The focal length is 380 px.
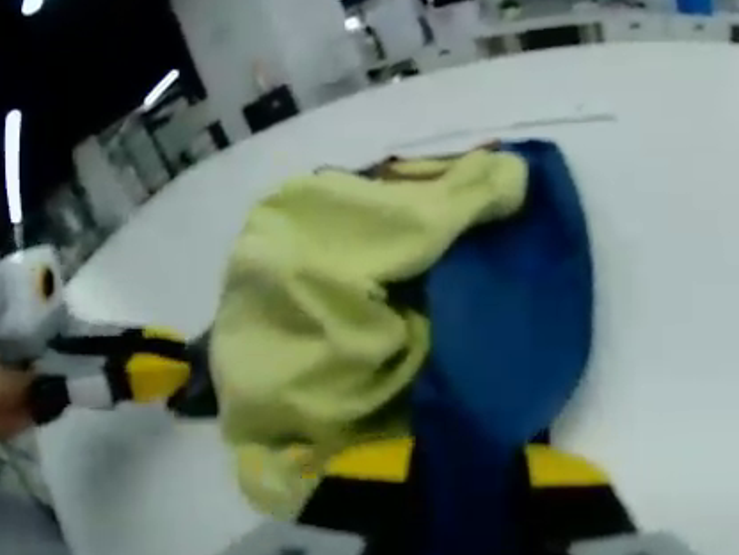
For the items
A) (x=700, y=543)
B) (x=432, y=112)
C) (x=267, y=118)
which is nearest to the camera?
(x=700, y=543)

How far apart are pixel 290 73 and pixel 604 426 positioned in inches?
114.62

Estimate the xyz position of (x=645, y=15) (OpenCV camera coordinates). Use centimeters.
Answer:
(141.4, -149.4, 125.3)

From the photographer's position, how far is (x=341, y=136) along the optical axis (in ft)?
2.01

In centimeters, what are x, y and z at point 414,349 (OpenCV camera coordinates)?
(1.9, 3.1, 15.9)

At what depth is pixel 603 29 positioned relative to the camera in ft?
4.76

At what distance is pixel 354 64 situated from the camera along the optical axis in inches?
94.50

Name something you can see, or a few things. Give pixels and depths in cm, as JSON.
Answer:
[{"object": "thin pale strip", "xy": [489, 130], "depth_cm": 37.6}, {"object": "blue panel", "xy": [507, 290], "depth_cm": 16.1}]

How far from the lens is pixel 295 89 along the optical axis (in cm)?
250.6

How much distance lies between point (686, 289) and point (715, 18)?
7.829 ft

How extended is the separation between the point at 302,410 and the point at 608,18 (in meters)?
2.35

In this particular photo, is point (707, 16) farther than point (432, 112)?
Yes

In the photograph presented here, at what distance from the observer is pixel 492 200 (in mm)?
210

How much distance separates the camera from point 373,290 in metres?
0.16

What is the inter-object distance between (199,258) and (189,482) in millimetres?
317

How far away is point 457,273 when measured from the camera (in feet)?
0.59

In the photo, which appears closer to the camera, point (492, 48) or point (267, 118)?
point (492, 48)

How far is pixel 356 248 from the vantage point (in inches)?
7.41
